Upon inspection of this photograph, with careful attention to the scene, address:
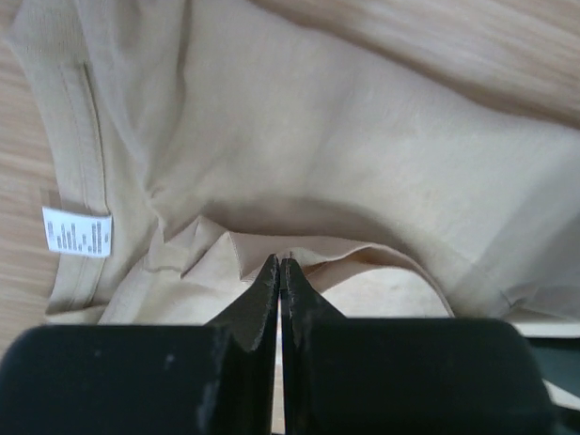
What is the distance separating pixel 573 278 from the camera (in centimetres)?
20.8

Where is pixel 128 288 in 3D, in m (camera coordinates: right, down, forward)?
(-0.090, 0.040, 0.205)

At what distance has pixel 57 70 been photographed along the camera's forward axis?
14.2cm

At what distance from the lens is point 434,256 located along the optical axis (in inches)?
7.45

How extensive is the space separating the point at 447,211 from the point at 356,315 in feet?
0.245

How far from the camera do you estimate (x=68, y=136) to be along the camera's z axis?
6.28 inches

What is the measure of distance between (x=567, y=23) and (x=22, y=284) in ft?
1.004

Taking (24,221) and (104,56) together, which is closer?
(104,56)

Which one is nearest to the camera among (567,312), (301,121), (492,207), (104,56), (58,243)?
(104,56)

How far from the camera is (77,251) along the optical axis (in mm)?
195

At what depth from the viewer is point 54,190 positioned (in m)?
0.182

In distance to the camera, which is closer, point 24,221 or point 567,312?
point 24,221

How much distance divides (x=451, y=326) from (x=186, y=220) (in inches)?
6.33

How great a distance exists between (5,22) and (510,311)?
0.276 metres

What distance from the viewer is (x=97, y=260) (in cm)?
20.6

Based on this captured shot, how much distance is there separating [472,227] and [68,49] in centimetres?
18.4

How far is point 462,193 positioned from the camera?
0.532ft

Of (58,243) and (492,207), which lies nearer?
(492,207)

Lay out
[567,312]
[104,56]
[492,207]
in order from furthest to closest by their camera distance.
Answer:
[567,312]
[492,207]
[104,56]

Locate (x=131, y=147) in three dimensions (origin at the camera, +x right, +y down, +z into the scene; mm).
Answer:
(-62, -27, 144)

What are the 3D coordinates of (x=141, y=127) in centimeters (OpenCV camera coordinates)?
(-5.5, -3.3, 13.6)

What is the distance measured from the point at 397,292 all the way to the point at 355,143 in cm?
8.5

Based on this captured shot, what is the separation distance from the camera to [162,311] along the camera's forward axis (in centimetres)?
21.6
